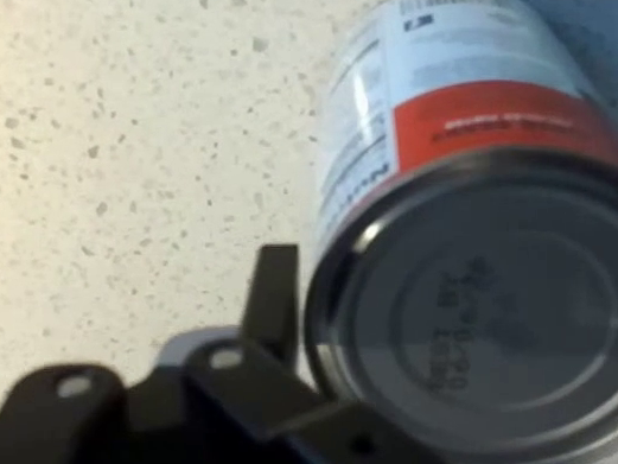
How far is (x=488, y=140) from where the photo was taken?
0.144 m

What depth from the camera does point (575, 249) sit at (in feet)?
0.485

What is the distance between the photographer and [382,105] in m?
0.172

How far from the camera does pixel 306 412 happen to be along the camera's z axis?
100 mm

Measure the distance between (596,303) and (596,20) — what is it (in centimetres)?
11.6

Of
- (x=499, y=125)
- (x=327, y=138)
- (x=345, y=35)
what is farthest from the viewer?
(x=345, y=35)

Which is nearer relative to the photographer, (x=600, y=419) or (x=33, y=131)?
(x=600, y=419)

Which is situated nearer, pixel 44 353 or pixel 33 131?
pixel 33 131

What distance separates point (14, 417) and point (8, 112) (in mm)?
172

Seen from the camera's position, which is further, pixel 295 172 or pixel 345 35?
pixel 295 172

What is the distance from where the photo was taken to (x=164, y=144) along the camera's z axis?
0.262m

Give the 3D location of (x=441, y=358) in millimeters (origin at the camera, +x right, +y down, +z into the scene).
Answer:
(24, 23, 158)

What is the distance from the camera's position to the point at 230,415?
10.6 cm

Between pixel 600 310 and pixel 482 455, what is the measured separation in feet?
0.119

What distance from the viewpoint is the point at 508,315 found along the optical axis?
6.06 inches

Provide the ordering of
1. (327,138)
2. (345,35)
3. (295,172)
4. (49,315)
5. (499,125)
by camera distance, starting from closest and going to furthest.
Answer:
(499,125), (327,138), (345,35), (295,172), (49,315)

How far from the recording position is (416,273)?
15.0cm

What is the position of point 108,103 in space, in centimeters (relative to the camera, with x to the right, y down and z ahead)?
(-5.9, -3.8, 25.6)

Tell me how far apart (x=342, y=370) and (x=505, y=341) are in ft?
0.098

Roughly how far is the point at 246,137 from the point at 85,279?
75 mm

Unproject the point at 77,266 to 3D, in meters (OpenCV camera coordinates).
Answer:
(-0.074, 0.011, 0.285)

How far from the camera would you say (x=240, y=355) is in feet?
0.388

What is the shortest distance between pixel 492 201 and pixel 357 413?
5.7 cm
